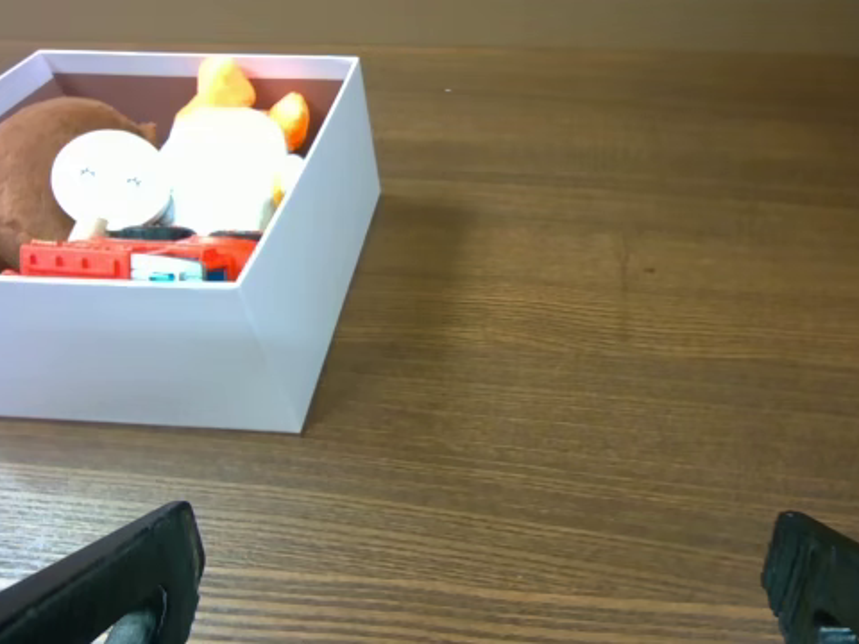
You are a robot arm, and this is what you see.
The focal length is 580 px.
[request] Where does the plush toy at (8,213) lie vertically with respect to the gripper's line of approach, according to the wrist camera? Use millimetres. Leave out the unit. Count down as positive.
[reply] -5
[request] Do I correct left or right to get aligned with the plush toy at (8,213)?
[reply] left
